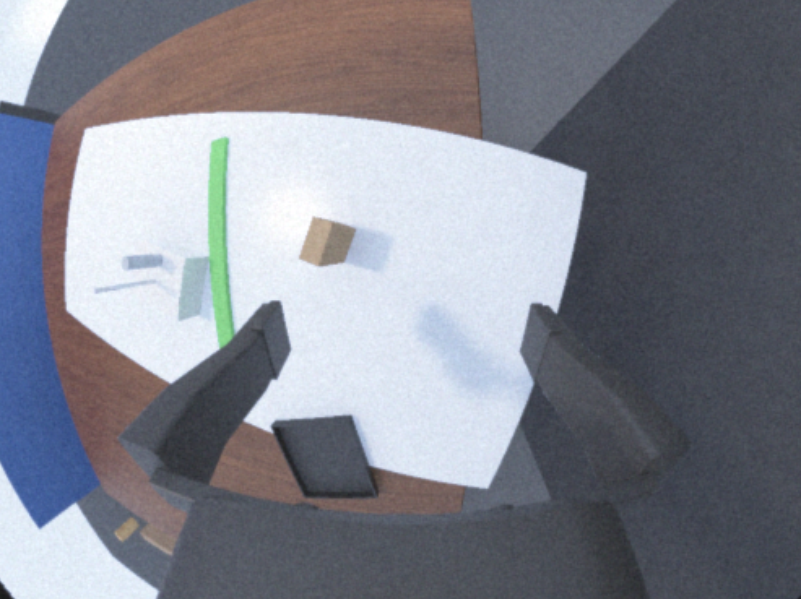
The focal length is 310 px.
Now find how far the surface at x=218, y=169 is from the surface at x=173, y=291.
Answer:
Approximately 4.4 inches.
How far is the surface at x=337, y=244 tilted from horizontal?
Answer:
Approximately 90°.
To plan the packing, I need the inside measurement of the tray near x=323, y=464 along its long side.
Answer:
Approximately 3.4 inches.
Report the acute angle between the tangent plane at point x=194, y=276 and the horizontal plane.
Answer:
Approximately 90°.
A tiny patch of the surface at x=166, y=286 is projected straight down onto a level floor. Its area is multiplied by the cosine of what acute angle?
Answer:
Approximately 0°.
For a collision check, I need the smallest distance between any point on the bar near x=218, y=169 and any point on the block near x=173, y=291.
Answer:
Approximately 0.2 inches.
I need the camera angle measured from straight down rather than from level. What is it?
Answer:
Approximately 12°.
